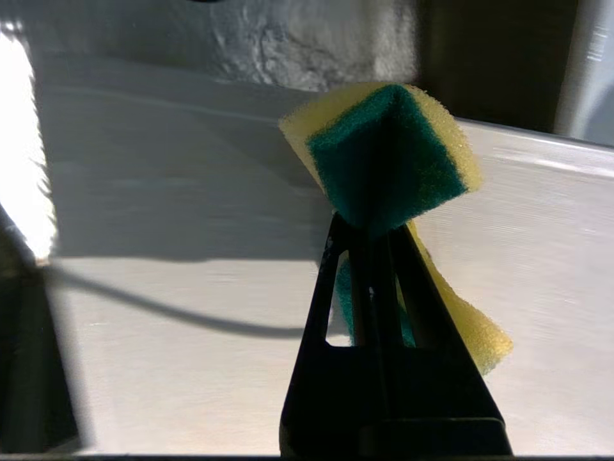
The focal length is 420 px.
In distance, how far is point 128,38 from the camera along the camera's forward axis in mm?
387

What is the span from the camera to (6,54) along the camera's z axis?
347 millimetres

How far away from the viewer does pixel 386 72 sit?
0.512 m

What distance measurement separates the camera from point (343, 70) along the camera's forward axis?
0.504 meters
